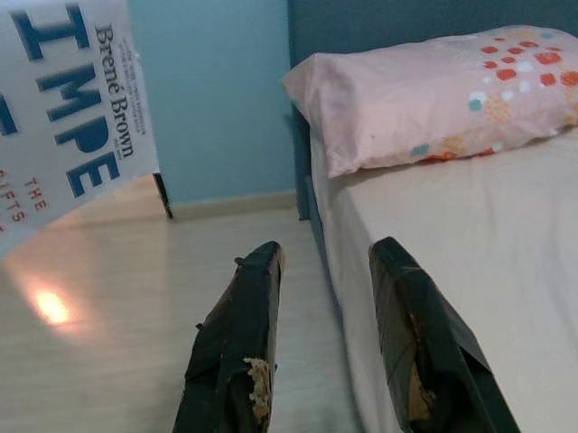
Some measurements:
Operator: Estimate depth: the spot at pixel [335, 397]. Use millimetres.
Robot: 811
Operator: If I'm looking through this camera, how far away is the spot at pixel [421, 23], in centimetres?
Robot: 84.5
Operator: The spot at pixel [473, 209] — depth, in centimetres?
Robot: 57.0
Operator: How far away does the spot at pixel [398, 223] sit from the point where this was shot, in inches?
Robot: 22.0
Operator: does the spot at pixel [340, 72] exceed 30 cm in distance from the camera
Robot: Yes.
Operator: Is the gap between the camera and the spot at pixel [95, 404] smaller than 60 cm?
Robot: No.
